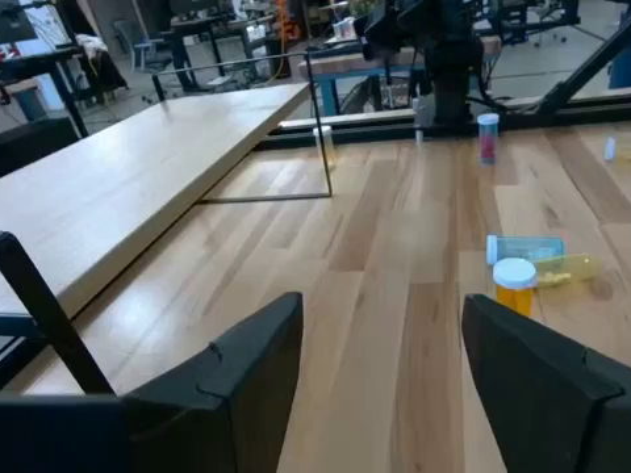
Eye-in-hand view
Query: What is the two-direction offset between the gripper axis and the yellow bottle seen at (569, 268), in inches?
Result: 6.7 right, 3.5 down
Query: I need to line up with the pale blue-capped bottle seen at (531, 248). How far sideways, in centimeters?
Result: 14.4 right
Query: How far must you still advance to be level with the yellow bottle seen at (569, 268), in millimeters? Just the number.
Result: 230
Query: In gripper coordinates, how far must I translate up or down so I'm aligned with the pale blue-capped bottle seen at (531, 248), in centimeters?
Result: 7.8 down
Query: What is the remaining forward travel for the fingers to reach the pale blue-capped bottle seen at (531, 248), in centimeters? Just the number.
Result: 24.8
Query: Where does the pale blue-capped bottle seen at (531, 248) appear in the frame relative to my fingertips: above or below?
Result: above
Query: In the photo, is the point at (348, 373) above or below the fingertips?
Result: below
